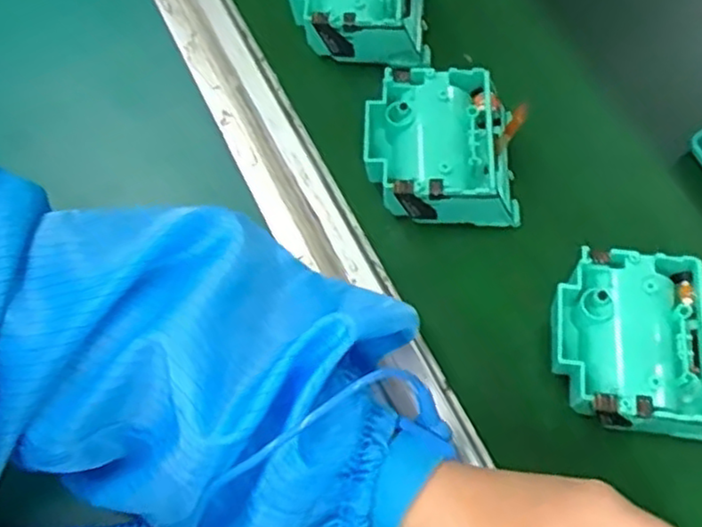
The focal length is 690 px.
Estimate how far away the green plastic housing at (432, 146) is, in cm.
36.5
